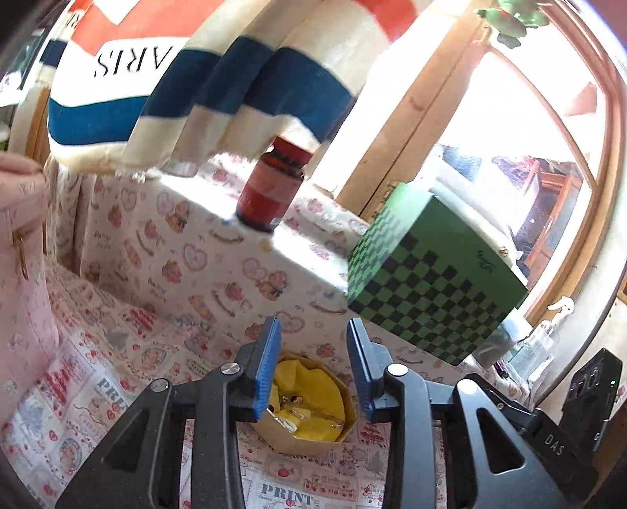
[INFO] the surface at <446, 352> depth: 23.7 cm
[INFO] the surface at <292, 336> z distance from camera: 27.9 cm
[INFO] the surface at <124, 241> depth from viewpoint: 26.3 cm
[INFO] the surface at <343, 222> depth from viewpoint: 34.3 cm
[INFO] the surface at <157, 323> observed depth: 26.2 cm
